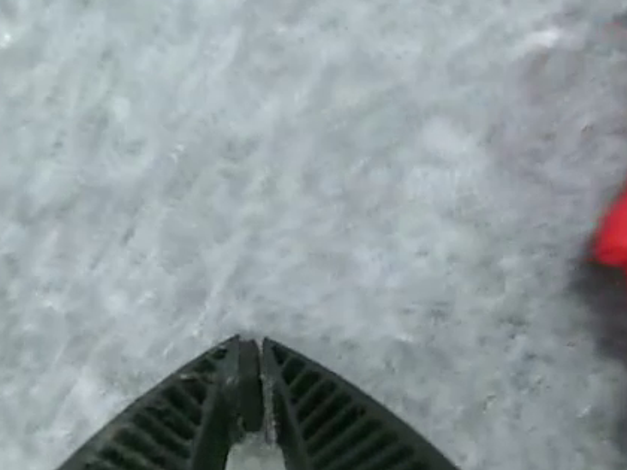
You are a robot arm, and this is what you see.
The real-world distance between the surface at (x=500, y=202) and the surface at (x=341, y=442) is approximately 5.4 centimetres.
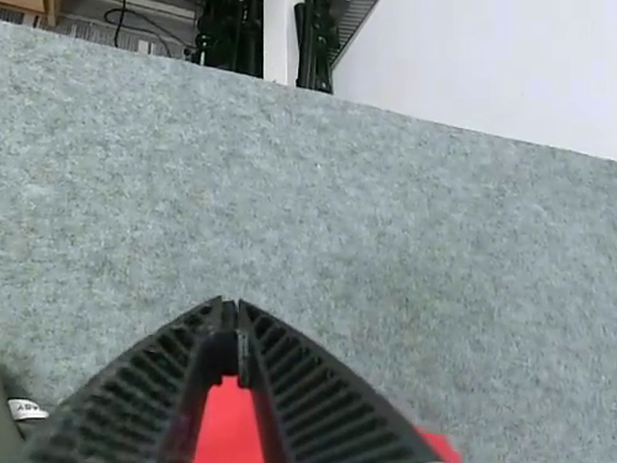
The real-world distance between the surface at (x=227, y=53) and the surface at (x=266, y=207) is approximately 88.5 centimetres.
